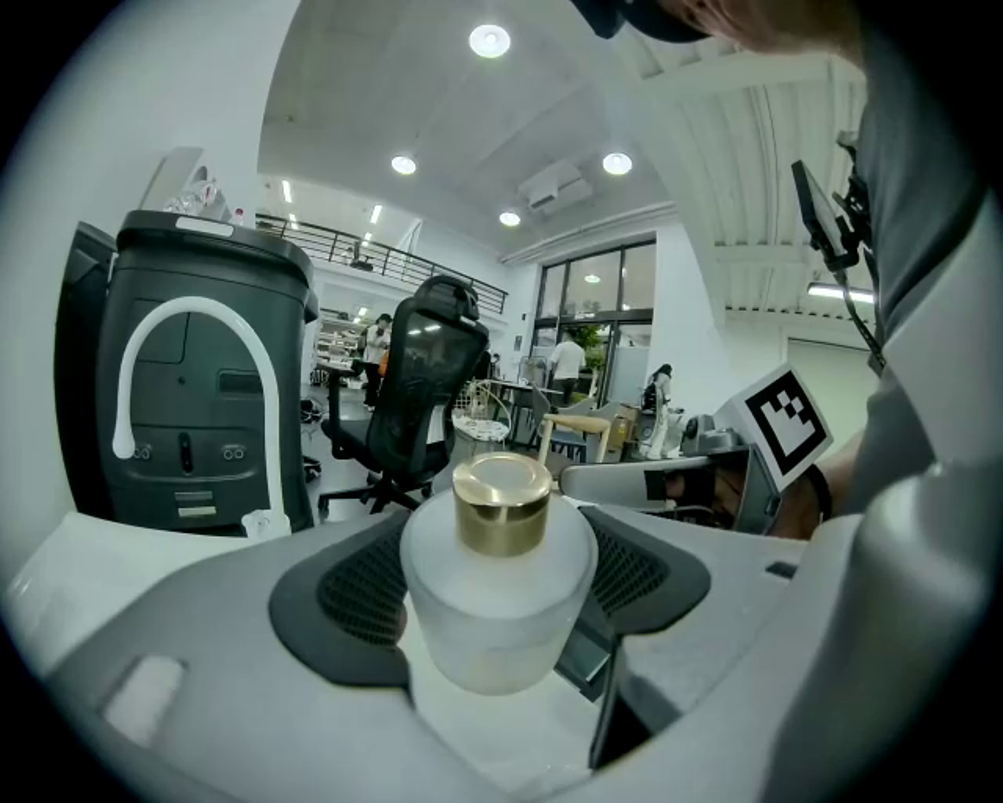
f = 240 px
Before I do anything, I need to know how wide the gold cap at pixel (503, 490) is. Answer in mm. Roughly 25mm.
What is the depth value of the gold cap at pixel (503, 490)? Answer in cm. Approximately 6.3cm.
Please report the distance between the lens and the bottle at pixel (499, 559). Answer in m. Its depth is about 0.062m.
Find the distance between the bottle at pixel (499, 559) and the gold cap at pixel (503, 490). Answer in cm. Roughly 2.2cm in a straight line.
